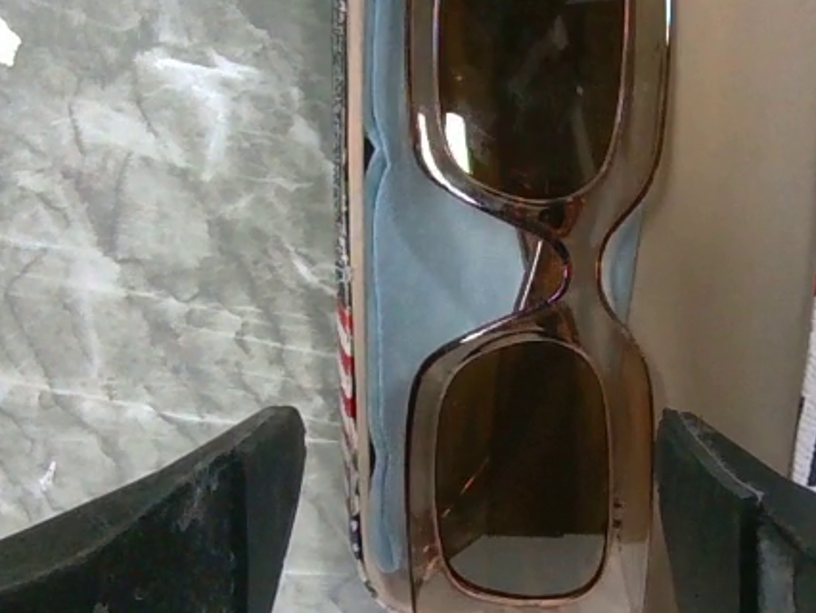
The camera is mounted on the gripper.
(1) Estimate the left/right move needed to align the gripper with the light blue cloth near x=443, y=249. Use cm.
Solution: 0.6 centimeters left
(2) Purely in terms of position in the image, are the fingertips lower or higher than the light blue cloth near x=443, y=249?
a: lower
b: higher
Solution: a
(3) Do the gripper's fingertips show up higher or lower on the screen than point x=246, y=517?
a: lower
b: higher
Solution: b
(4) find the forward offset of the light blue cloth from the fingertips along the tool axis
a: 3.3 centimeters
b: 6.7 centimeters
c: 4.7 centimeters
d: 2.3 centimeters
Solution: d
